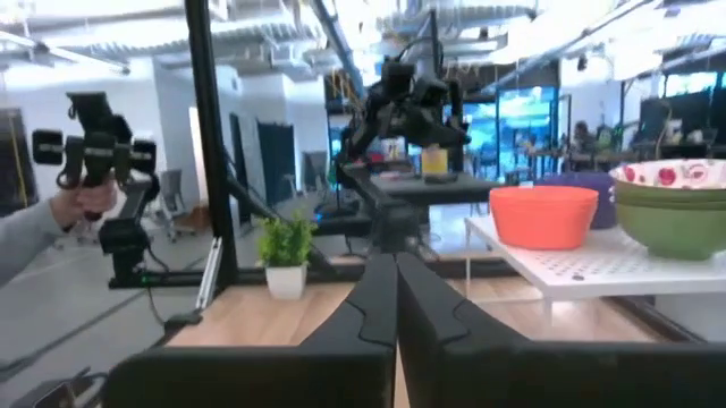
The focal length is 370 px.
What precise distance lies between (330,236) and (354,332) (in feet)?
3.52

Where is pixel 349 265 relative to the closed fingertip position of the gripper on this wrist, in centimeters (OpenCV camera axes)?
(-3.3, 10.9, 69.7)

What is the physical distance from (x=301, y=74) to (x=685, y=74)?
454.7 cm

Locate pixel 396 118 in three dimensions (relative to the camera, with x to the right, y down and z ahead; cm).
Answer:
(6.0, -14.7, 60.8)

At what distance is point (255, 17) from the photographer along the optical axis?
4034 mm

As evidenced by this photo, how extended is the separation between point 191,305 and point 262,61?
4.63 metres

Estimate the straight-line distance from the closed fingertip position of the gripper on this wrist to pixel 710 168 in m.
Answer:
0.45

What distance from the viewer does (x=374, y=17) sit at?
4.28 m

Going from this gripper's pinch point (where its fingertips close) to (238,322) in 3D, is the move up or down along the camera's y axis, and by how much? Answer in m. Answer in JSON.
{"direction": "down", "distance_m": 0.174}

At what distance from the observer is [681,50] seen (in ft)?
13.70

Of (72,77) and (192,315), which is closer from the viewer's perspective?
(192,315)

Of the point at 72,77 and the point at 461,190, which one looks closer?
the point at 461,190

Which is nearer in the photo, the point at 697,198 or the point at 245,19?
the point at 697,198

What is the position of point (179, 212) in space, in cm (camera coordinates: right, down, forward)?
(-223.9, 6.4, 456.9)

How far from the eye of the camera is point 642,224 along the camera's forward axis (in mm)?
348

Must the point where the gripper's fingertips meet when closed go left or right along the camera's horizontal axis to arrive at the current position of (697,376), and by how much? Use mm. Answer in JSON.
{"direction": "right", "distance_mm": 22}

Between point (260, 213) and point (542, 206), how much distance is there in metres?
0.53

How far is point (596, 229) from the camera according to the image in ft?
1.59

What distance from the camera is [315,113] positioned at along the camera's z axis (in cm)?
488.5

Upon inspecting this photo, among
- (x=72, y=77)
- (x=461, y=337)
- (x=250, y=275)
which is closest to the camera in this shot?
(x=461, y=337)

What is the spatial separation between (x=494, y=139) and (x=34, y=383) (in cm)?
476.9

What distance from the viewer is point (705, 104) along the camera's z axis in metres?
3.68

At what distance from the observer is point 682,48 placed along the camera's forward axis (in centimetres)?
416.5

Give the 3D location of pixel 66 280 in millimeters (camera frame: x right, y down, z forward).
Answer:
(-2830, 706, 3522)

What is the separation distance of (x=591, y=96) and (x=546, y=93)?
0.54 metres

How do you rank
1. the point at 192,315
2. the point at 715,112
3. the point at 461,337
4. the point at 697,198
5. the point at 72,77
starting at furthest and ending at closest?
the point at 72,77, the point at 715,112, the point at 192,315, the point at 697,198, the point at 461,337

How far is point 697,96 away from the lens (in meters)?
3.73
